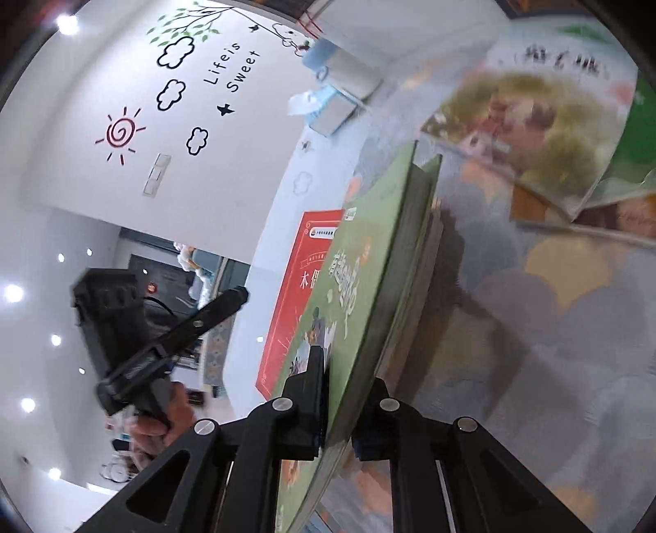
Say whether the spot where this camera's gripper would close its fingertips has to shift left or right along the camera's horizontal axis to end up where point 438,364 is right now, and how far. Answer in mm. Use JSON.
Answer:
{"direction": "right", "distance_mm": 70}

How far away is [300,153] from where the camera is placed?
1.774ft

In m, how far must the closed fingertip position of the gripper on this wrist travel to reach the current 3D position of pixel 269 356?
0.161

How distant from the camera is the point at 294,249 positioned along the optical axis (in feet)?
0.910

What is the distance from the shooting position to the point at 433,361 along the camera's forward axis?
153mm

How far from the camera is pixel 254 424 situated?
0.220ft

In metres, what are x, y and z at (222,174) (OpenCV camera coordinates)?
(-0.628, -0.676, 1.266)

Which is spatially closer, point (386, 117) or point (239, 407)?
point (386, 117)

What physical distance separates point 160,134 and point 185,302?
3.895m

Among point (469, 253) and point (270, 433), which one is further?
point (469, 253)

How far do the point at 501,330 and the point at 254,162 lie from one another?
60.95 inches

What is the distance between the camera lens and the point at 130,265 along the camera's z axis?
11.848ft

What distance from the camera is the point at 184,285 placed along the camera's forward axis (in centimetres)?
418.0

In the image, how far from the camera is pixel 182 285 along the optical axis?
416.5 centimetres

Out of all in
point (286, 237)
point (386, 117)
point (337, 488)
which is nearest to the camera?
point (337, 488)

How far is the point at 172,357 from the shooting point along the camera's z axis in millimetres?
140

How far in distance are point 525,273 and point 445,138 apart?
5.04 inches

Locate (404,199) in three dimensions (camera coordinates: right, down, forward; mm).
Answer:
(23, -29, 73)

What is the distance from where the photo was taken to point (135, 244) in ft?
11.684

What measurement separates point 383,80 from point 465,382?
0.465 meters

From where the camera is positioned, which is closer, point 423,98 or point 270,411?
point 270,411

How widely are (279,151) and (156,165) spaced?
758 mm

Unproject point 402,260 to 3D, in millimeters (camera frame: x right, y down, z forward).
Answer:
(22, -9, 75)

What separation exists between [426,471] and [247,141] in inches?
64.40

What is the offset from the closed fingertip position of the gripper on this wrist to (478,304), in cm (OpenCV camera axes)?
(9.1, -2.8, 0.8)

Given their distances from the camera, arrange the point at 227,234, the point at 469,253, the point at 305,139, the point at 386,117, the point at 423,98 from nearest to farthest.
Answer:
the point at 469,253, the point at 423,98, the point at 386,117, the point at 305,139, the point at 227,234

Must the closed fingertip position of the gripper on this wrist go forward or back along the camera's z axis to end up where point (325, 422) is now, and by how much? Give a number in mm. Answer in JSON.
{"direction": "back", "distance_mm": 49}
